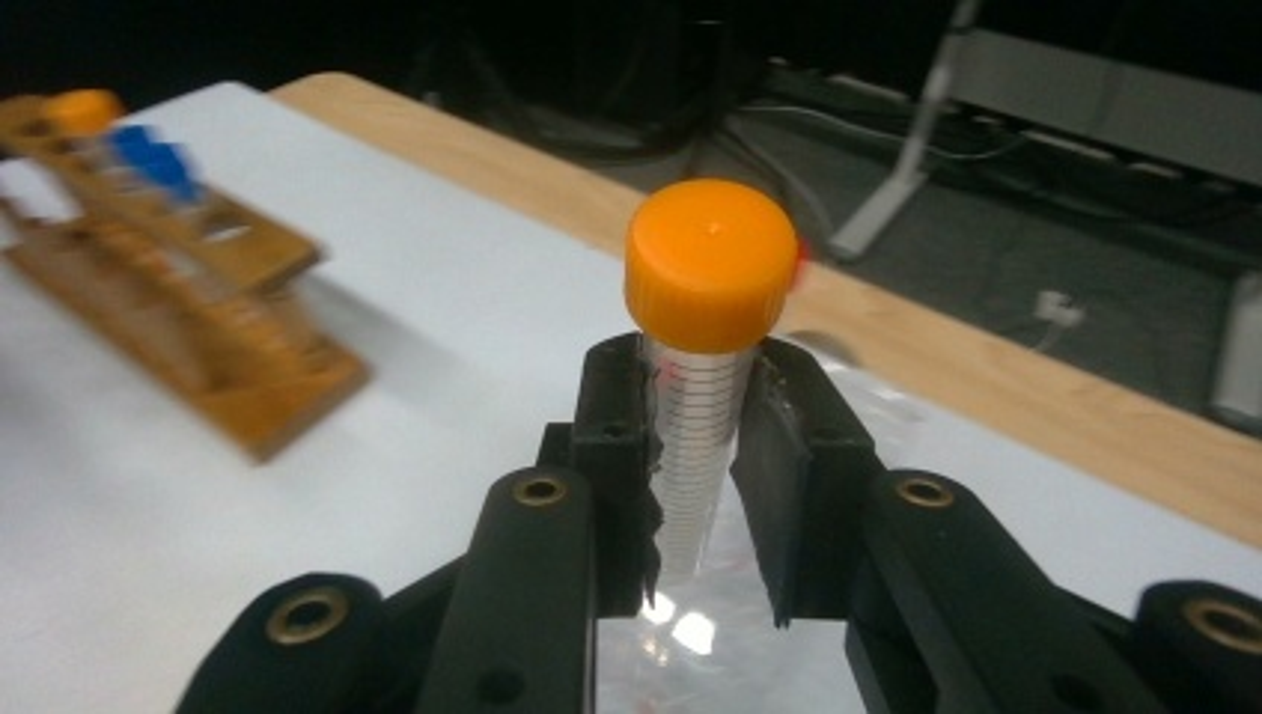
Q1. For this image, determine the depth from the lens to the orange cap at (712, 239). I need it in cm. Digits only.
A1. 6.5

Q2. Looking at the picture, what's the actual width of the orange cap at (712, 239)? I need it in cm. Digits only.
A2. 1.7

